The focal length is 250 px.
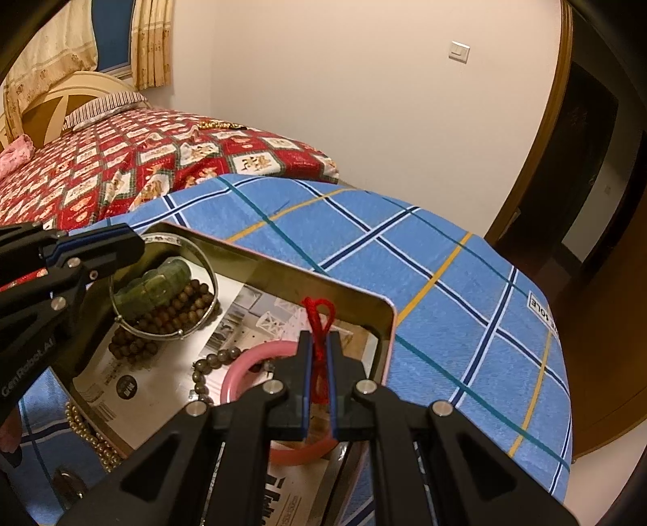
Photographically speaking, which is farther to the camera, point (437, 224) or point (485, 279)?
point (437, 224)

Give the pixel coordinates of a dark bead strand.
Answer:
(212, 362)

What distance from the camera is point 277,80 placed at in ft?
4.012

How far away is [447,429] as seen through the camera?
0.172 ft

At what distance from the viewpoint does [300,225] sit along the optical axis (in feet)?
0.805

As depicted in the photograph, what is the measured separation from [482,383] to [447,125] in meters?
1.124

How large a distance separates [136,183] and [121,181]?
1.53 inches

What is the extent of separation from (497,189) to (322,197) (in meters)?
1.036

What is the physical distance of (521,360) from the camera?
162mm

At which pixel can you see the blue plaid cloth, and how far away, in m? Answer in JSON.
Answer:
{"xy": [423, 259], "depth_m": 0.236}

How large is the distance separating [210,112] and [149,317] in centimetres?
240.3

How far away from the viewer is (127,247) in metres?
0.105

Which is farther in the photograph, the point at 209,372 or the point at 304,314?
the point at 304,314

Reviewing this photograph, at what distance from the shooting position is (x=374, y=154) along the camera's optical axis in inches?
45.94

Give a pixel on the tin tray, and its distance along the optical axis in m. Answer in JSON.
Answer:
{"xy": [282, 279], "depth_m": 0.169}

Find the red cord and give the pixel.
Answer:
[319,323]

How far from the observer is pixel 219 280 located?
7.59 inches

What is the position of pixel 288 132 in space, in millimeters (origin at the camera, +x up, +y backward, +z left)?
(937, -1420, 178)

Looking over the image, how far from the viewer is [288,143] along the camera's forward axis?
0.499 metres

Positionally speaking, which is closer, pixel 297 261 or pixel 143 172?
pixel 297 261

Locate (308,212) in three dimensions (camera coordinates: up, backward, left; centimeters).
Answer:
(6.8, -25.9, 0.8)
